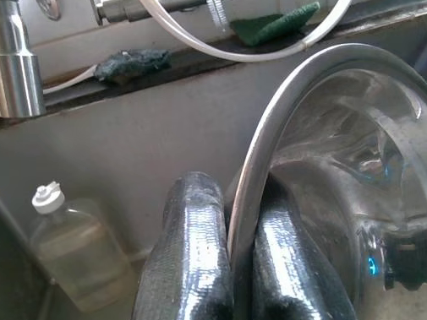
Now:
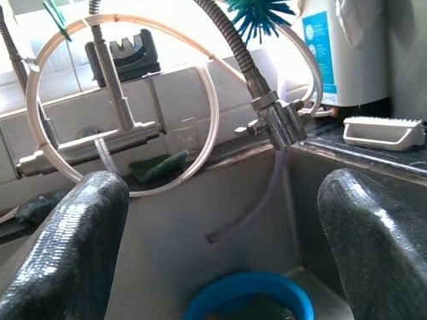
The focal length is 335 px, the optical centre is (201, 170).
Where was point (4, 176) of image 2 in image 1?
[81, 24]
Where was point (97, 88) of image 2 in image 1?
out of view
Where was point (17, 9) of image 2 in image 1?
out of view
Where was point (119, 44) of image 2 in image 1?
out of view
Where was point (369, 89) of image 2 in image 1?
out of view
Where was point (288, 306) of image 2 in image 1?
hidden
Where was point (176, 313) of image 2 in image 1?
hidden
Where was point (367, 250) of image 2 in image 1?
on the gripper
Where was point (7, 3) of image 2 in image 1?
out of view
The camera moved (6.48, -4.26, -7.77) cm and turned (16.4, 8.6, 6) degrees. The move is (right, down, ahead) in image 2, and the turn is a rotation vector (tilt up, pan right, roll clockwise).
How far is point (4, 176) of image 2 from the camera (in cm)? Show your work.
Match in image 1: (81, 24)
Lens distortion: small
Corrected for the turn = (81, 24) rotated by (-16.4, -8.6, -6) degrees = (22, 137)
Shift in y = 137 - 176 = -39 px
Pixels from centre = 137 - 170 = -33 px
Depth = (focal length × move down - pixels from centre × move ahead) / shift = (335 × (-4.26) - (-33) × (-7.77)) / (-39) = (-1427.1 - 256.41) / (-39) = -1683.51 / (-39) = 43.2 cm
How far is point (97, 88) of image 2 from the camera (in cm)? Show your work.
Match in image 1: out of view, so can't triangulate
Depth ≈ 44.0 cm
